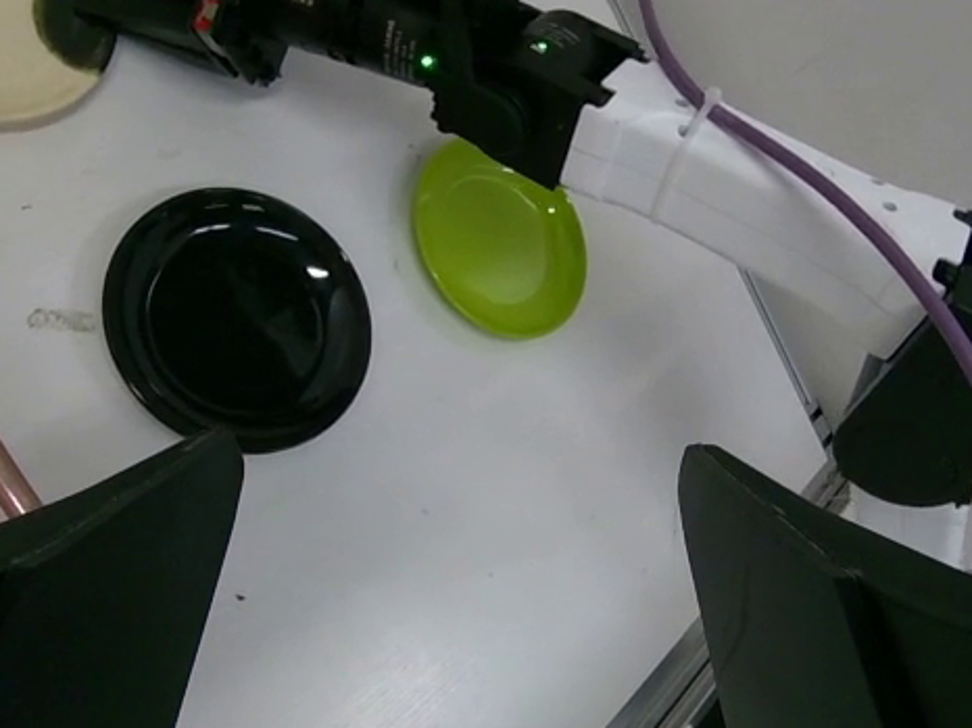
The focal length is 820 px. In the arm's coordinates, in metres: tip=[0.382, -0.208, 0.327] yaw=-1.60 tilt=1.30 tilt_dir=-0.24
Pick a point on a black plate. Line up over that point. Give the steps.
Black plate: pixel (234, 303)
Spot straight below the gripper: (87, 575)
Gap right in the image ≈ 0.050 m
Gap up in the image ≈ 0.149 m
Image right, in the arm's axes = (cos(yaw), sin(yaw)) = (cos(-1.60), sin(-1.60)) = (-0.029, -1.000)
Image up, in the arm's axes = (-sin(yaw), cos(yaw)) = (1.000, -0.029)
Move = gap right · image right + gap up · image up = 0.050 · (-0.029, -1.000) + 0.149 · (1.000, -0.029) = (0.148, -0.054) m
Target = tip + move = (0.382, -0.208) + (0.148, -0.054) = (0.530, -0.262) m
Distance to move = √(0.148² + (-0.054)²) = 0.158 m
Already lined up (within 0.02 m)? 0.158 ≥ 0.02, so no
